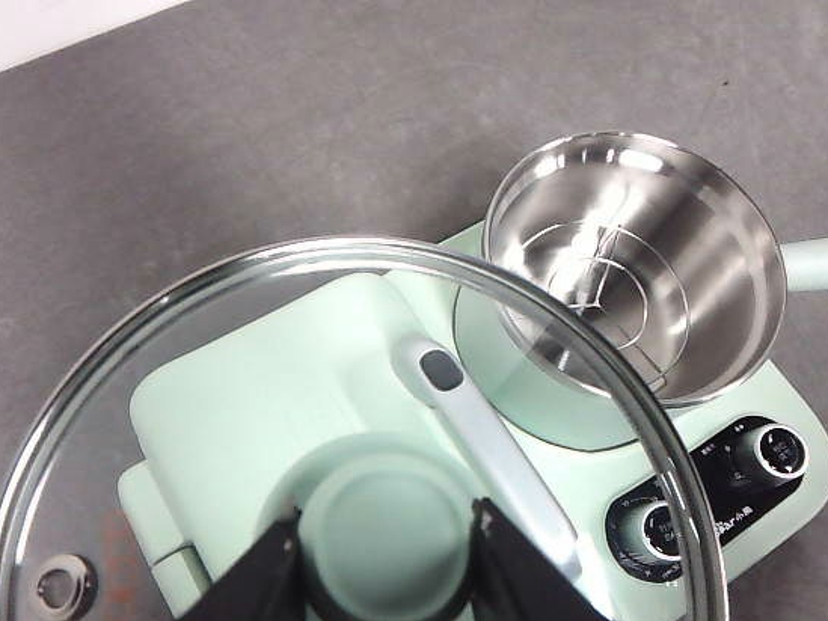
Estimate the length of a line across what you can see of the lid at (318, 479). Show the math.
Actual size ≈ 15.1 cm
Opposite edges: (9, 479), (697, 479)
Size in pixels = 697 - 9 = 688 px
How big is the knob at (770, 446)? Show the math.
Actual size ≈ 3.6 cm
Opposite edges: (770, 424), (770, 487)
Size in pixels = 487 - 424 = 63 px
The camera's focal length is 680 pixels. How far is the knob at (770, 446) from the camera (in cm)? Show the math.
Depth = focal length × actual size / size in pixels = 680 × 3.6 / 63 = 38.9 cm
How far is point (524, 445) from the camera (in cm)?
39.5
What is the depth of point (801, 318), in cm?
50.9
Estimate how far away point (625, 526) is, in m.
0.378
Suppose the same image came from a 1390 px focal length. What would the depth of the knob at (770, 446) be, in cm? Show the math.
Depth = focal length × actual size / size in pixels = 1390 × 3.6 / 63 = 79.4 cm
